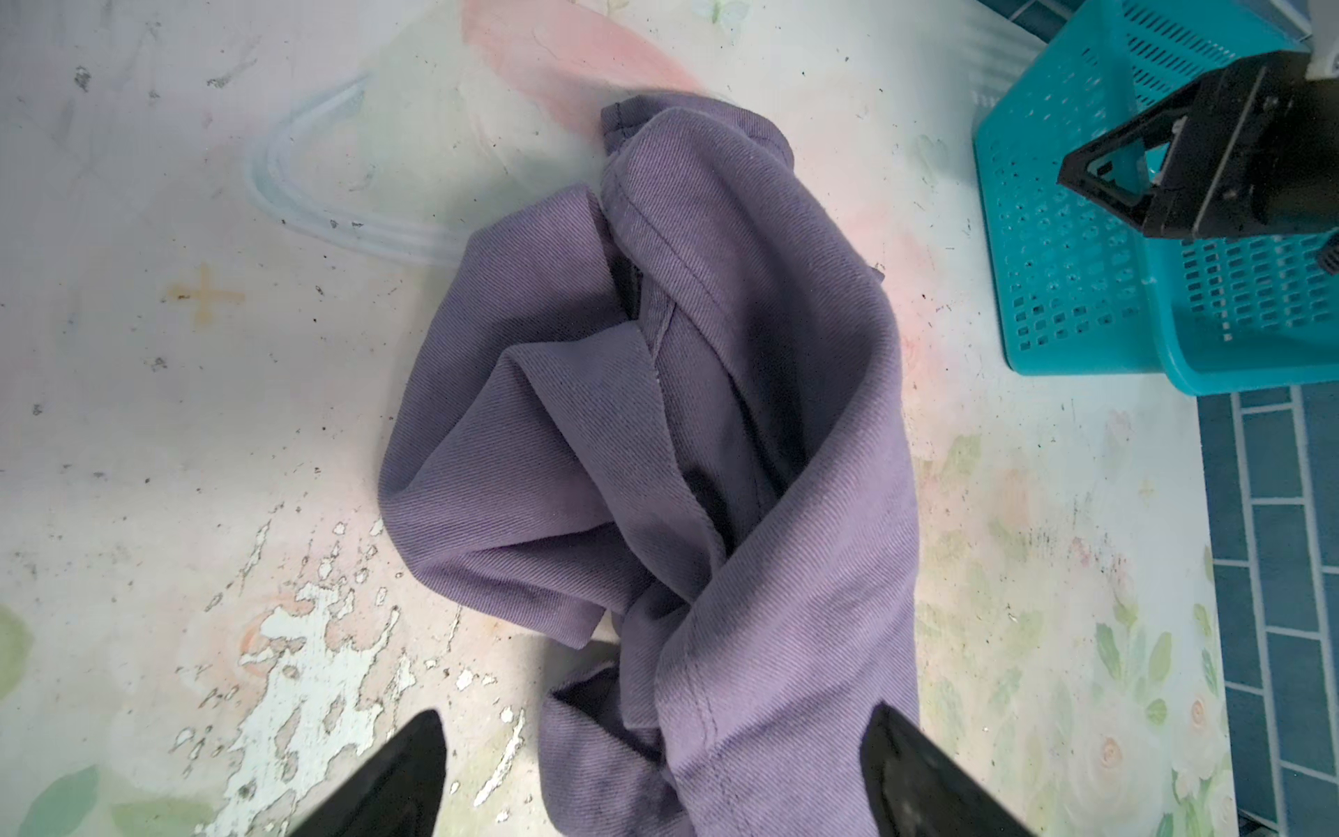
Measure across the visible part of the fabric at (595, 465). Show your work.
Actual span ≈ 20.5 cm
Opposite edges: (383, 465), (911, 465)
Apparent span = 911 - 383 = 528 px
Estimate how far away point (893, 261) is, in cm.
34.4
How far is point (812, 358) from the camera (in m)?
0.17
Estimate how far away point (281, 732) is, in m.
0.19
